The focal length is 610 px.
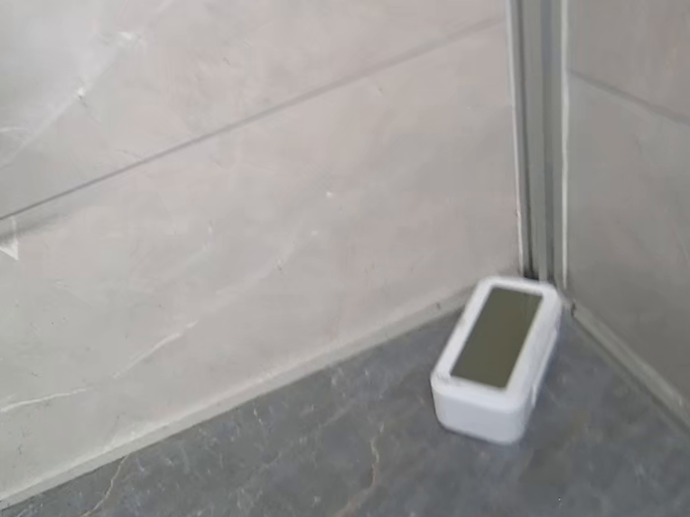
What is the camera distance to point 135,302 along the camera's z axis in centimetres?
52.1

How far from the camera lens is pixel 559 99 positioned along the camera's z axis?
21.25 inches

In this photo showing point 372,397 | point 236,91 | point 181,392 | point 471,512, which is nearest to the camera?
point 471,512

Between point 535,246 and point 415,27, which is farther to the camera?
point 535,246

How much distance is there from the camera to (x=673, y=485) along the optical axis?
39.8cm

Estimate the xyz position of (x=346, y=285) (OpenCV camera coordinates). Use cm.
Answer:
(0.1, 2.7, 58.1)

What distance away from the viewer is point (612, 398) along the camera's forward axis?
46.6 centimetres

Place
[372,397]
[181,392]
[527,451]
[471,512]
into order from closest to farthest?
[471,512] < [527,451] < [372,397] < [181,392]

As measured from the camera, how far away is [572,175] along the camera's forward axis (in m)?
0.568

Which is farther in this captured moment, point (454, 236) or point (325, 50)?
point (454, 236)

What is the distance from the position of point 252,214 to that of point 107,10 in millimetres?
172

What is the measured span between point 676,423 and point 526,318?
0.431ft

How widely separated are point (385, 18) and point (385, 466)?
1.065 feet

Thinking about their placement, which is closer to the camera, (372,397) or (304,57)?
(304,57)

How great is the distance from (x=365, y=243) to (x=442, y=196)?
8.3 centimetres

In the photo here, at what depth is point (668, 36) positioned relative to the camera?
421 mm

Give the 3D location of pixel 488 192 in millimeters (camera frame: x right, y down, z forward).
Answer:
(137, -56, 589)

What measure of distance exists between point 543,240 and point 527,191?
1.95 inches

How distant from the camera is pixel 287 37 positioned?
46.9cm

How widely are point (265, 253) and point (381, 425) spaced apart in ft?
0.567

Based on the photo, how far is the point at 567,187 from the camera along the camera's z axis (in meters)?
0.579

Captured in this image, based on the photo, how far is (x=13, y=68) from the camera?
0.423m

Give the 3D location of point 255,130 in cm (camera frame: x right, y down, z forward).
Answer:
(-7.0, -9.1, 49.3)
